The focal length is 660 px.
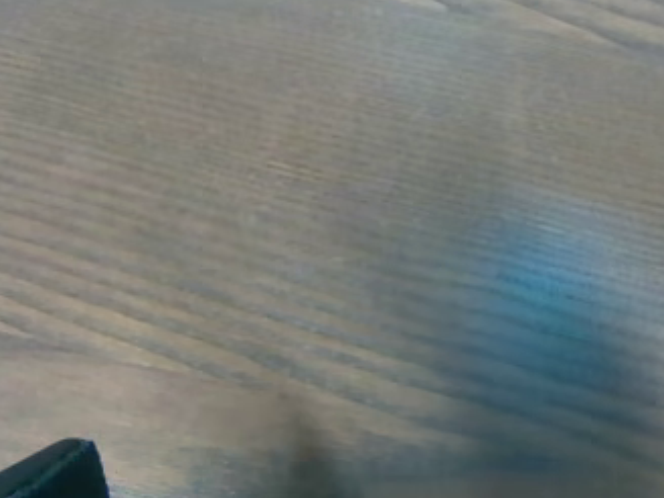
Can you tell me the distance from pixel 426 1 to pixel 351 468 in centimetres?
20.0

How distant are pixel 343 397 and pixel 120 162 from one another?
11.6 cm

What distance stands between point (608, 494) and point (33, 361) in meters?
0.170

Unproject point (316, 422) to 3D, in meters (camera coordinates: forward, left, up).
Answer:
(0.191, 0.004, -0.050)

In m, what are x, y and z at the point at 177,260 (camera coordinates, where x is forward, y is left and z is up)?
(0.219, 0.049, -0.004)

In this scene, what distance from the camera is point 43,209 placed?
0.753 ft

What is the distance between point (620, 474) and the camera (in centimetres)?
18.1

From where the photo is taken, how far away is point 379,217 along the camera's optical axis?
8.92 inches

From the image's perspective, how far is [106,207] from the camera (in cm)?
23.0

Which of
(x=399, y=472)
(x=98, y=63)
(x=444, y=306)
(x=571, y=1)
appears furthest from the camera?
(x=571, y=1)

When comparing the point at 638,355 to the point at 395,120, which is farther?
the point at 395,120

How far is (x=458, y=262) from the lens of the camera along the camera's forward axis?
0.712 feet

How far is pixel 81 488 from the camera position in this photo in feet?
0.312

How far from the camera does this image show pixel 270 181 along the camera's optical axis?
0.235 m

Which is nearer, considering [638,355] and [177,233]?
[638,355]

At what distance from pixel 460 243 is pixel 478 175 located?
0.031 metres

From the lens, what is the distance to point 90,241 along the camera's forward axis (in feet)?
0.731

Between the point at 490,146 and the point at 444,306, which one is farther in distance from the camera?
the point at 490,146

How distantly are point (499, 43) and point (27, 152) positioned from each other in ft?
0.612

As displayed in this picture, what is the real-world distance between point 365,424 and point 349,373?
0.052 feet

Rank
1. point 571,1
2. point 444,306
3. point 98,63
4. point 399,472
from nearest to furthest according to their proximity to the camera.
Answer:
1. point 399,472
2. point 444,306
3. point 98,63
4. point 571,1

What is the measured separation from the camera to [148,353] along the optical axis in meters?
0.203

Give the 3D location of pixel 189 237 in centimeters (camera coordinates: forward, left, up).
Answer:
(22.3, 4.6, 0.4)
